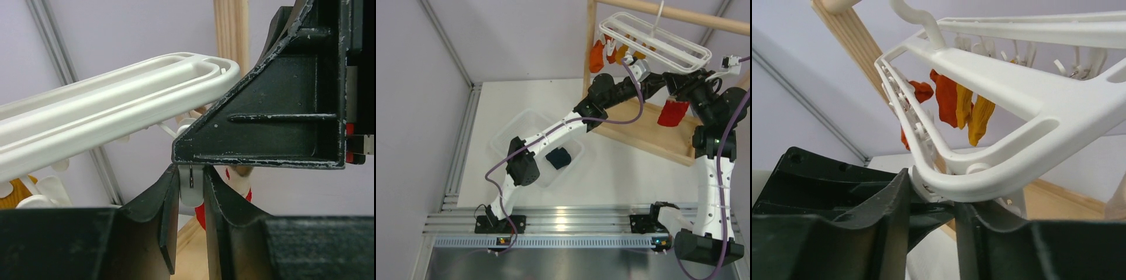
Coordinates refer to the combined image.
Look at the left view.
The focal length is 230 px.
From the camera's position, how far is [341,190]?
0.508m

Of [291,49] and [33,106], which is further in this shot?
[33,106]

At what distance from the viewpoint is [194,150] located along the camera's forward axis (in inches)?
4.39

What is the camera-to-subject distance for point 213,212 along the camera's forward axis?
2.92 inches

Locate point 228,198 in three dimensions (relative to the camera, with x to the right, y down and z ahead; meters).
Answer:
(0.015, 0.023, 0.088)

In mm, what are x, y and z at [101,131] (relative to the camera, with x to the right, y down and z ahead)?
(-48, -5, 124)

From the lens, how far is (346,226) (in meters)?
0.032

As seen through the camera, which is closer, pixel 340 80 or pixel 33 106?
pixel 340 80

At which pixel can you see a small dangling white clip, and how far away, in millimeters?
(191,187), 131 millimeters

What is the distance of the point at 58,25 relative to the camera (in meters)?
0.511

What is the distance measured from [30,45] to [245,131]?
0.579 m

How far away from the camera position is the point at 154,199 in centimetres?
8.8

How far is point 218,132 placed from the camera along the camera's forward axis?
0.110m

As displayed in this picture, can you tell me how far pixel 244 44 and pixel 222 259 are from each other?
1.026 feet

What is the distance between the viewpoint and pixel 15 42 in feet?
1.543

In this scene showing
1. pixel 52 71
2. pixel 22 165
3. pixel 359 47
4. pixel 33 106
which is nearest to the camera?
pixel 359 47

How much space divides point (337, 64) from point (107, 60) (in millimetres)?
517

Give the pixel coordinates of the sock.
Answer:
(248,197)

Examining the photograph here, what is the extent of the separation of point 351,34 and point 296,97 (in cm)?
3.2
